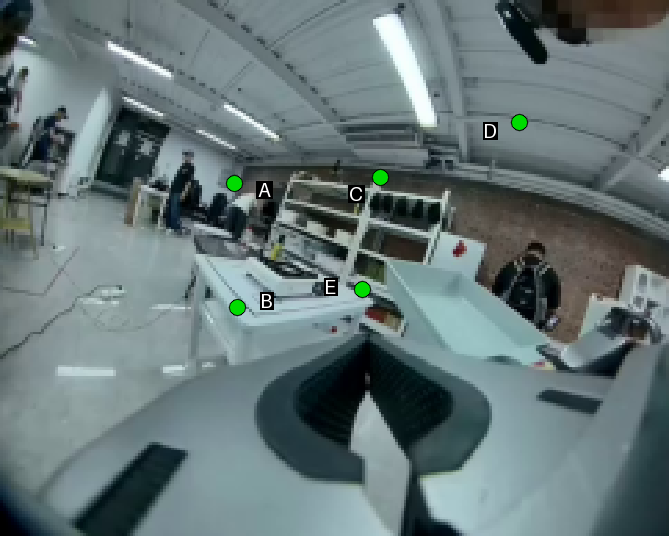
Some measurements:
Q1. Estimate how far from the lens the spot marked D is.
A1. 1.11 metres

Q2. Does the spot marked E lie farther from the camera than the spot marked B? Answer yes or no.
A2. Yes

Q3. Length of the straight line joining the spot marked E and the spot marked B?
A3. 2.75 metres

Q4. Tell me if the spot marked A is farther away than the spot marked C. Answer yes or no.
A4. Yes

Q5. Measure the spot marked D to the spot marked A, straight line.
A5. 7.14 metres

